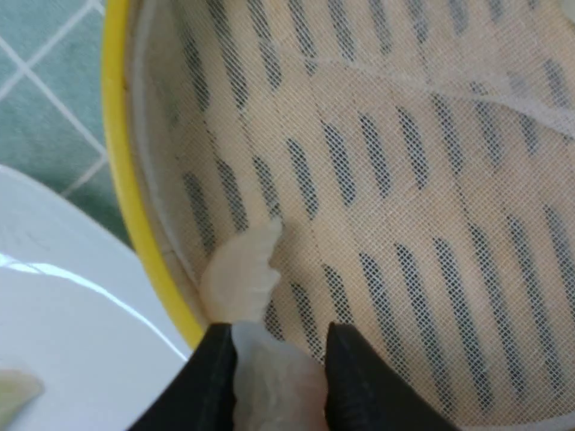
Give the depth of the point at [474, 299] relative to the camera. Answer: 20.2 cm.
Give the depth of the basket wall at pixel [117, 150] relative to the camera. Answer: 15.7 cm.
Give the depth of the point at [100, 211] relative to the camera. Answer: 19.5 cm.
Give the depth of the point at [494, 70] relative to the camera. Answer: 19.9 cm.
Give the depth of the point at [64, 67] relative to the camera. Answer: 18.7 cm.
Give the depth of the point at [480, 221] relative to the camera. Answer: 20.2 cm.
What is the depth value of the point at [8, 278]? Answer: 19.3 cm.
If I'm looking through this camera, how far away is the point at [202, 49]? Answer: 18.9 cm.
